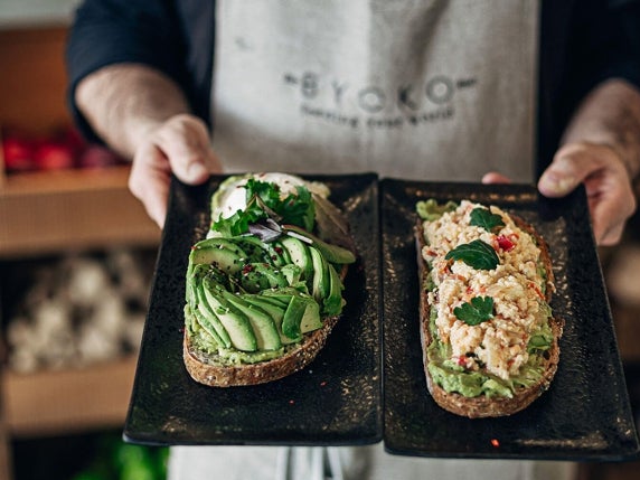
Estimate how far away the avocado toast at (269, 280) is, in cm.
63.8
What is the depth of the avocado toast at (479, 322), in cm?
62.8
